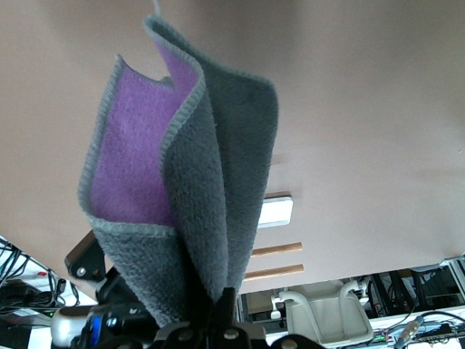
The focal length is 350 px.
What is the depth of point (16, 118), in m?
0.445
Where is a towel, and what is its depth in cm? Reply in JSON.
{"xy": [172, 183], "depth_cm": 14.3}
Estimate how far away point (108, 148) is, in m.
0.154
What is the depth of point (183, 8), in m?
0.354
